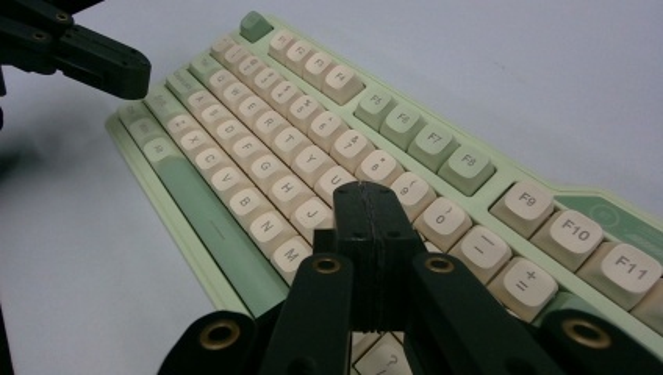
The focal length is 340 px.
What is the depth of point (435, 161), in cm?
15.5
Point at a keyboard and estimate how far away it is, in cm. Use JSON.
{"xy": [268, 124], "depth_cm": 18.8}
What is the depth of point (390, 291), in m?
0.073
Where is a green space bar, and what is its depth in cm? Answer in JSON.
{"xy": [258, 285], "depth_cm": 14.1}
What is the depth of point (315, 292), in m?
0.060
